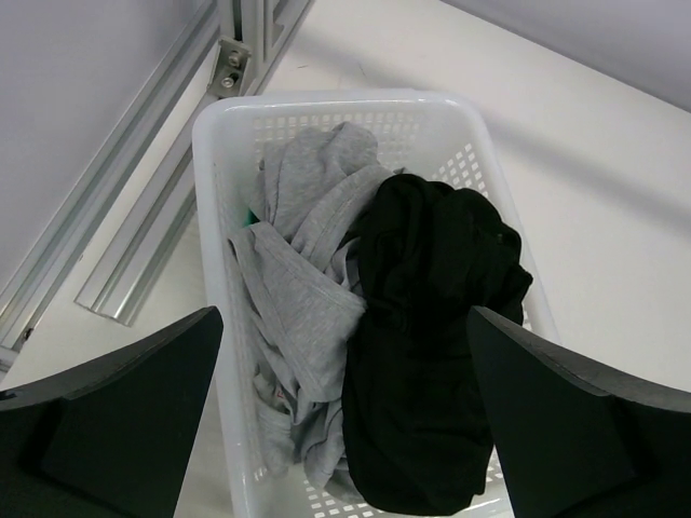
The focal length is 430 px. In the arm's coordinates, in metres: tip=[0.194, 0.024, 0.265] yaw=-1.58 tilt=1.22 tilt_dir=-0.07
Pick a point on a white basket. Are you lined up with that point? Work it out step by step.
White basket: pixel (433, 134)
Spot straight below the gripper: (308, 362)
Gap right in the image ≈ 0.123 m
Gap up in the image ≈ 0.231 m
Image right, in the arm's axes = (cos(yaw), sin(yaw)) = (cos(-1.58), sin(-1.58)) = (-0.009, -1.000)
Image up, in the arm's axes = (-sin(yaw), cos(yaw)) = (1.000, -0.009)
Move = gap right * image right + gap up * image up = 0.123 * (-0.009, -1.000) + 0.231 * (1.000, -0.009) = (0.230, -0.125) m
Goal = tip + move = (0.194, 0.024) + (0.230, -0.125) = (0.424, -0.101) m
Distance to move = sqrt(0.230^2 + (-0.125)^2) = 0.262 m
Lined up (within 0.02 m)? 0.262 >= 0.02, so no
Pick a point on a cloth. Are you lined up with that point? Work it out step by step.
Cloth: pixel (313, 186)
Spot straight below the gripper: (308, 362)
Gap right in the image ≈ 0.000 m
Gap up in the image ≈ 0.131 m
Image right, in the arm's axes = (cos(yaw), sin(yaw)) = (cos(-1.58), sin(-1.58)) = (-0.009, -1.000)
Image up, in the arm's axes = (-sin(yaw), cos(yaw)) = (1.000, -0.009)
Move = gap right * image right + gap up * image up = 0.000 * (-0.009, -1.000) + 0.131 * (1.000, -0.009) = (0.131, -0.001) m
Goal = tip + move = (0.194, 0.024) + (0.131, -0.001) = (0.325, 0.023) m
Distance to move = sqrt(0.131^2 + (-0.001)^2) = 0.131 m
Lined up (within 0.02 m)? 0.131 >= 0.02, so no
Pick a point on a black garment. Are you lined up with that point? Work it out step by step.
Black garment: pixel (439, 254)
Spot straight below the gripper: (308, 362)
Gap right in the image ≈ 0.076 m
Gap up in the image ≈ 0.062 m
Image right, in the arm's axes = (cos(yaw), sin(yaw)) = (cos(-1.58), sin(-1.58)) = (-0.009, -1.000)
Image up, in the arm's axes = (-sin(yaw), cos(yaw)) = (1.000, -0.009)
Move = gap right * image right + gap up * image up = 0.076 * (-0.009, -1.000) + 0.062 * (1.000, -0.009) = (0.061, -0.077) m
Goal = tip + move = (0.194, 0.024) + (0.061, -0.077) = (0.255, -0.053) m
Distance to move = sqrt(0.061^2 + (-0.077)^2) = 0.098 m
Lined up (within 0.02 m)? 0.098 >= 0.02, so no
